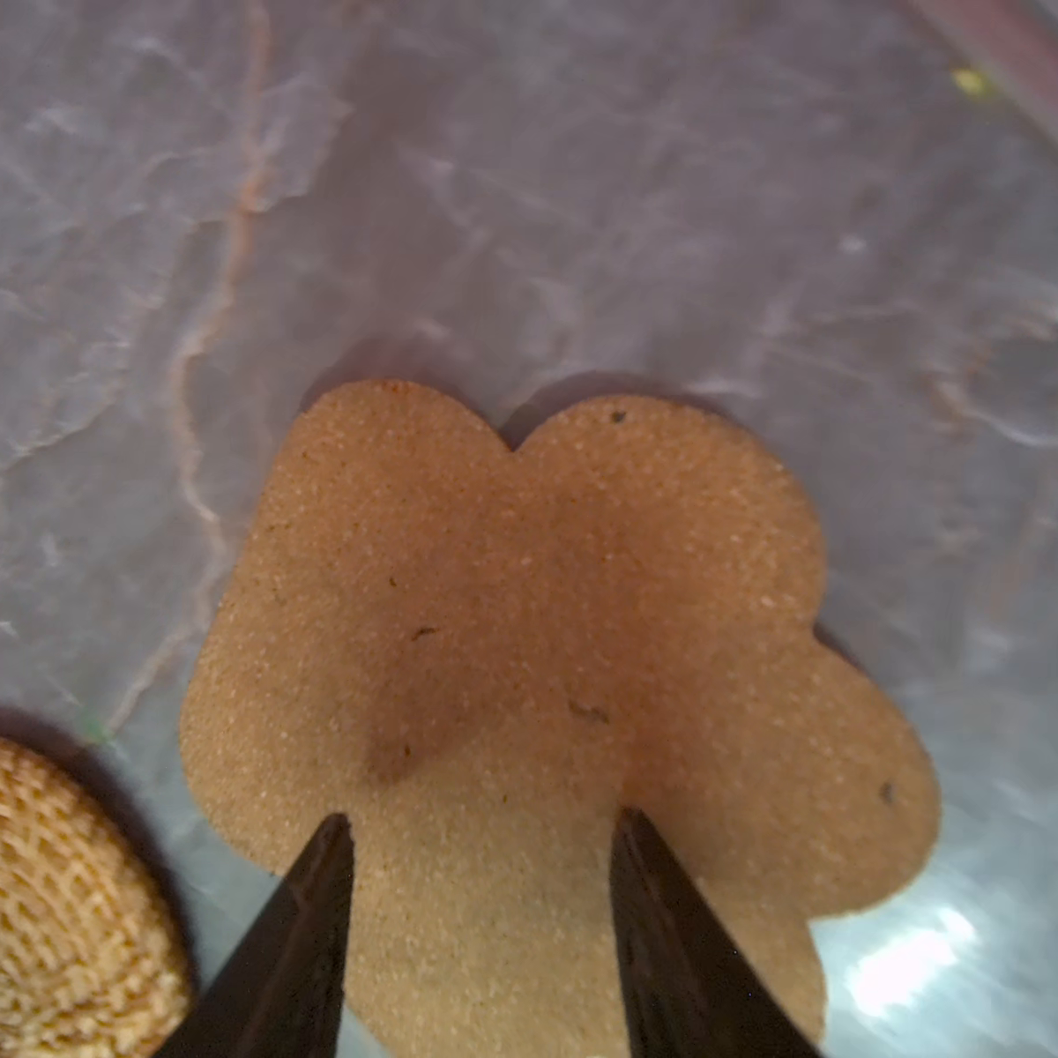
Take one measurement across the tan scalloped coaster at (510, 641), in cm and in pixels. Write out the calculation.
True span ≈ 12.7 cm
Edges: (182, 715), (910, 727)
Span in pixels = sqrt((910 - 182)^2 + (727 - 715)^2) = 728 px
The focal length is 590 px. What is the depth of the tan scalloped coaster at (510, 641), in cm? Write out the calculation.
Distance = focal length * true span / span in pixels = 590 * 12.7 / 728 = 10.3 cm
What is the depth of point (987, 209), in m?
0.090
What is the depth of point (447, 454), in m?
0.104
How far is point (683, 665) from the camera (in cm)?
9.5
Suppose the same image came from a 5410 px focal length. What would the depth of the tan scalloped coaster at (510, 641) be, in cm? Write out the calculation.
Distance = focal length * true span / span in pixels = 5410 * 12.7 / 728 = 94.4 cm
